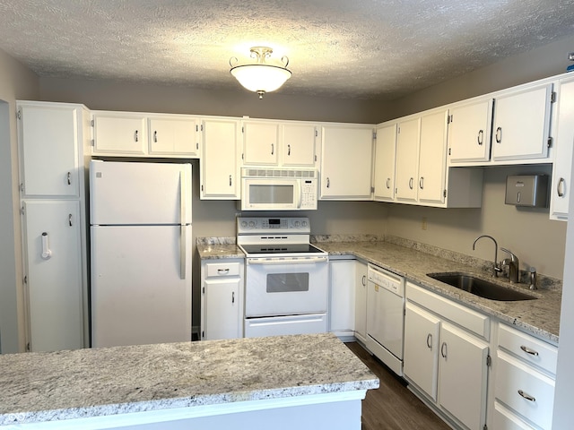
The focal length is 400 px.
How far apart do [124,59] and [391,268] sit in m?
2.60

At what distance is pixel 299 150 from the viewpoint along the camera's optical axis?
3.87m

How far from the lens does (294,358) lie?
131 centimetres

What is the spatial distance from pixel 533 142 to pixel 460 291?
37.7 inches

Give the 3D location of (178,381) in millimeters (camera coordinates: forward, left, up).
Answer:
(1141, 314, -480)

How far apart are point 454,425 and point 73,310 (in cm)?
295

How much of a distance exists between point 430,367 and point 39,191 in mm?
3196

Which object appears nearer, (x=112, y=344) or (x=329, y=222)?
(x=112, y=344)

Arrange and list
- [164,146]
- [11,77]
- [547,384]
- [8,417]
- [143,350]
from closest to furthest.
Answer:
[8,417] → [143,350] → [547,384] → [11,77] → [164,146]

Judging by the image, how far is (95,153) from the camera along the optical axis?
11.3 feet

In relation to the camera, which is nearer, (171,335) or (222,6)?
(222,6)

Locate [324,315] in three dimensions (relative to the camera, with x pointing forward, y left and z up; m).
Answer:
(3.72, -0.35, -0.95)

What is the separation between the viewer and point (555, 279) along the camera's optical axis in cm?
244

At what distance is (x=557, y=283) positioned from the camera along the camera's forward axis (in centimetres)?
243

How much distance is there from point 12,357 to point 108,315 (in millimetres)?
1987

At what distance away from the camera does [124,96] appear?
375 cm

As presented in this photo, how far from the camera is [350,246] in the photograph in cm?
406

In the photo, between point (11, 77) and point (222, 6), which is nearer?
point (222, 6)

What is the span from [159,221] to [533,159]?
8.66 ft

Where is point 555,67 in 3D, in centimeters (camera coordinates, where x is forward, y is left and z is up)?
(248, -168, 92)

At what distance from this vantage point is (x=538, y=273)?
8.39 ft

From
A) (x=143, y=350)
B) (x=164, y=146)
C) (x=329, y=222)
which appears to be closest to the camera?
(x=143, y=350)

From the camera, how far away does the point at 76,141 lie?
3180mm
